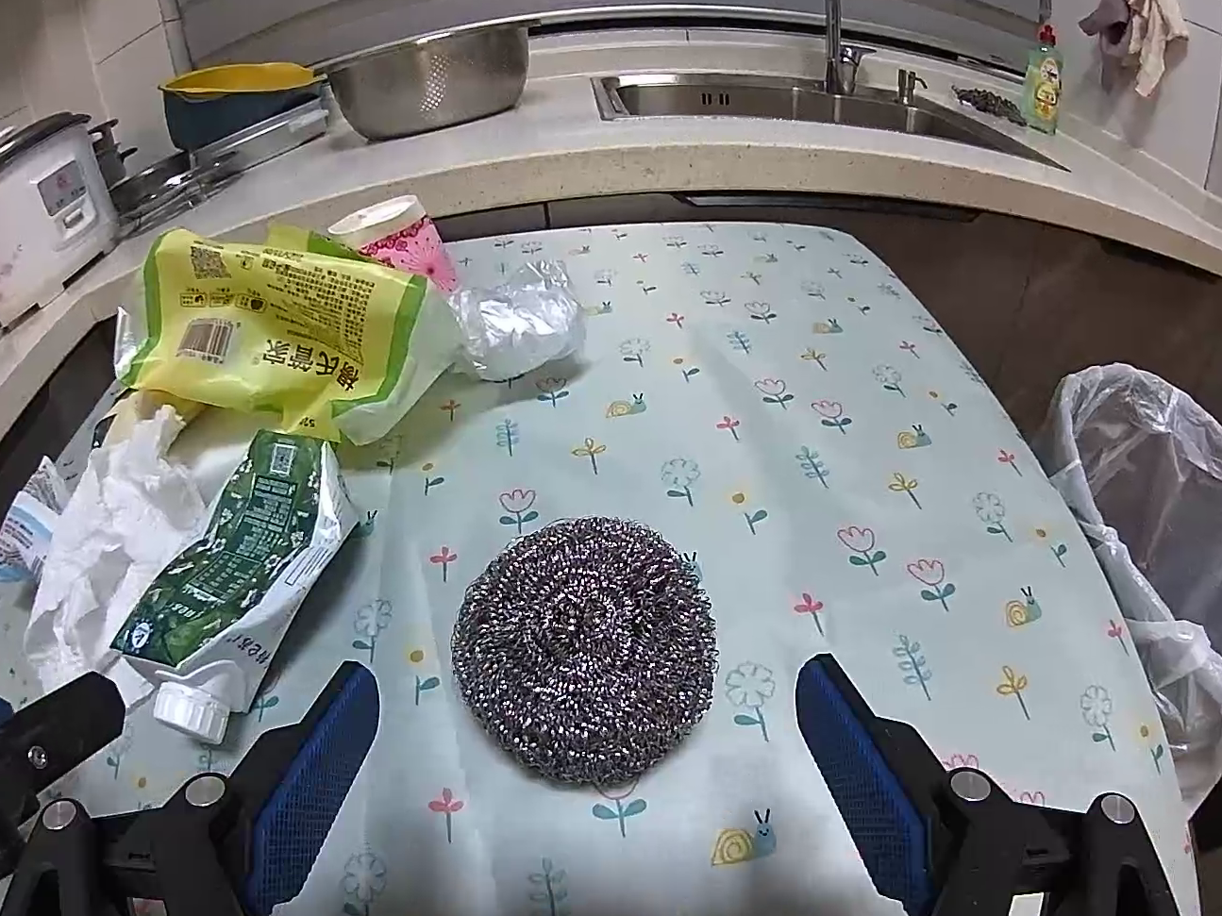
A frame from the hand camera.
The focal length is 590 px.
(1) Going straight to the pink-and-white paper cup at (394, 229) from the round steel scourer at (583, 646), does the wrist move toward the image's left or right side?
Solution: left
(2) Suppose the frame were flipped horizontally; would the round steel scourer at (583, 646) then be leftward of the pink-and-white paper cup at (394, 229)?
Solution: yes
